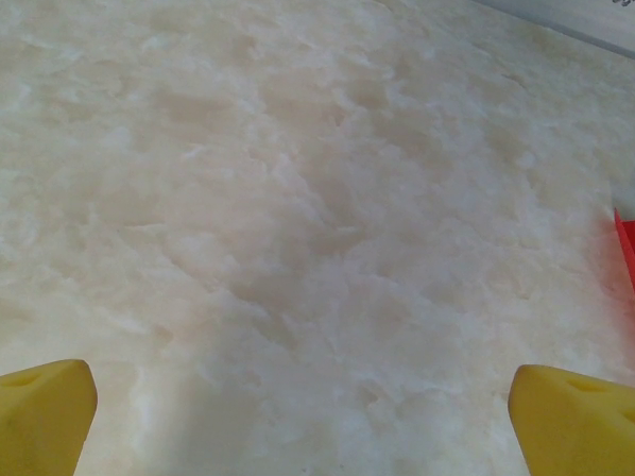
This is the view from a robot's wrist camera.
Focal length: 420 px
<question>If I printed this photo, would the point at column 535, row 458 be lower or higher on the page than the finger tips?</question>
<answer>In the photo, the point at column 535, row 458 appears lower than the finger tips.</answer>
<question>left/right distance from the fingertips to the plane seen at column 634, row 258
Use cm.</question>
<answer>Should be 26.4cm to the right.</answer>
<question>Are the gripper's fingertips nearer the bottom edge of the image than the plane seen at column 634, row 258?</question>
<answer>Yes.</answer>
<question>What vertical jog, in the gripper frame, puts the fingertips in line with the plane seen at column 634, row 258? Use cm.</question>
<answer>It's 9.1cm down.</answer>
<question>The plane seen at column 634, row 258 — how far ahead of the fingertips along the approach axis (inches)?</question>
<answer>8.6in or so.</answer>
